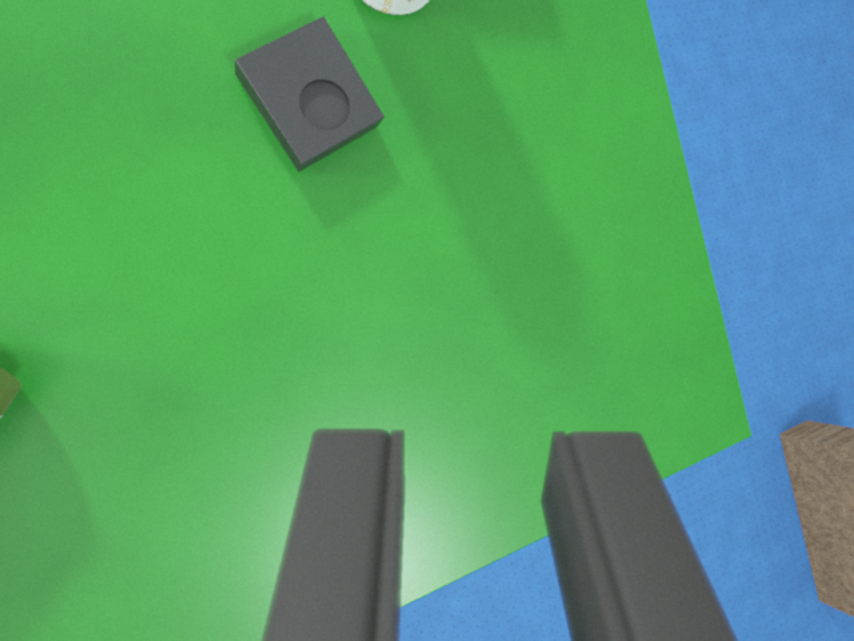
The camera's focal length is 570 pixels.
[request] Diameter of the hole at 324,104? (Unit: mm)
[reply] 30
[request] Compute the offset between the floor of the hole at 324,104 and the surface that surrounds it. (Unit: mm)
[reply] 4
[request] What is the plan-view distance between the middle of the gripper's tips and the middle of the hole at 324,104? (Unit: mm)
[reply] 156
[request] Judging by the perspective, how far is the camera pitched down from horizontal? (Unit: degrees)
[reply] 71
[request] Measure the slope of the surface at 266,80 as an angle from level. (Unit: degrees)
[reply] 0
